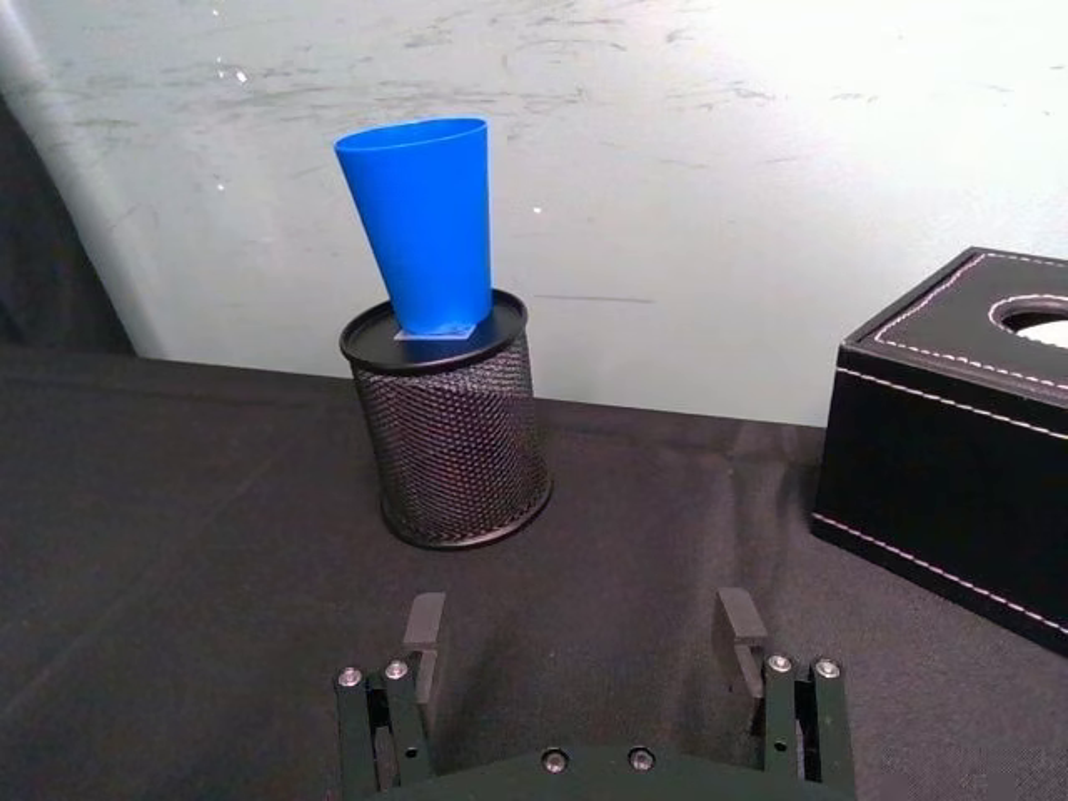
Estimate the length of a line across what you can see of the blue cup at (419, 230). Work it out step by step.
Physical span: about 5.1 cm
Endpoints: (366, 234), (490, 226)
Span in pixels = sqrt((490 - 366)^2 + (234 - 226)^2) = 124 px
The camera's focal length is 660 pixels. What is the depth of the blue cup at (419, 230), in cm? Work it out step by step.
Distance from the camera = focal length * physical span / span in pixels = 660 * 5.1 / 124 = 27.1 cm
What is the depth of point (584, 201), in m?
0.611
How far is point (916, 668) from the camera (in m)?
0.229
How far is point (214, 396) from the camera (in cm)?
46.7
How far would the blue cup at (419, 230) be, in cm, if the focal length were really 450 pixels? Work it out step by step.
Distance from the camera = focal length * physical span / span in pixels = 450 * 5.1 / 124 = 18.5 cm
